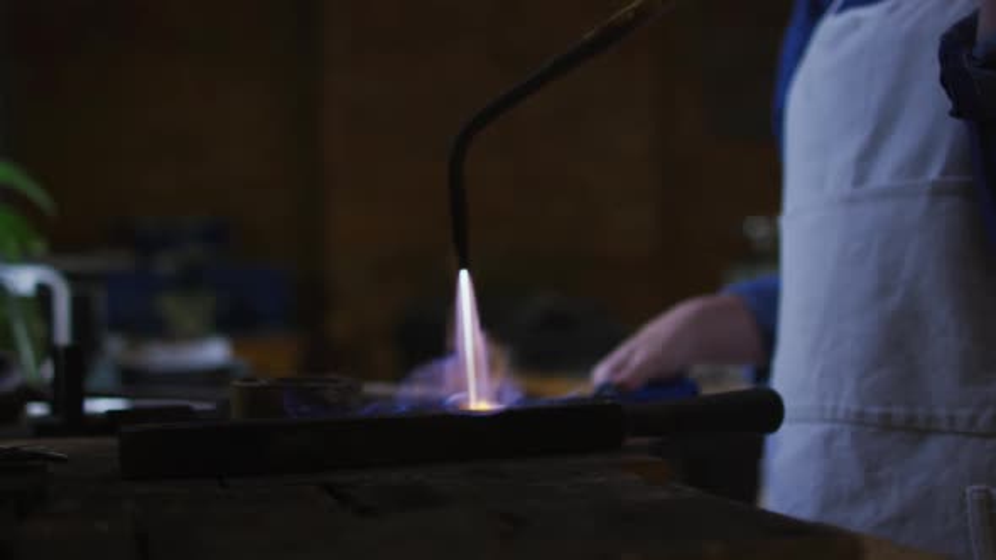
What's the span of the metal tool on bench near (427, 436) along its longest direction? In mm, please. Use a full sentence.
The physical length of the metal tool on bench near (427, 436) comes to roughly 368 millimetres.
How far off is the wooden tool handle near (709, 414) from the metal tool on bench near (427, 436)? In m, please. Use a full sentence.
In the real scene, the metal tool on bench near (427, 436) and the wooden tool handle near (709, 414) are separated by 0.177 metres, point to point.
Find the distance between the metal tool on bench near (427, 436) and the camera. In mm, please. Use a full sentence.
The metal tool on bench near (427, 436) sits 861 millimetres from the camera.
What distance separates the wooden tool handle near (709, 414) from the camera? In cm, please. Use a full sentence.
Looking through the camera, the wooden tool handle near (709, 414) is about 92.6 centimetres away.
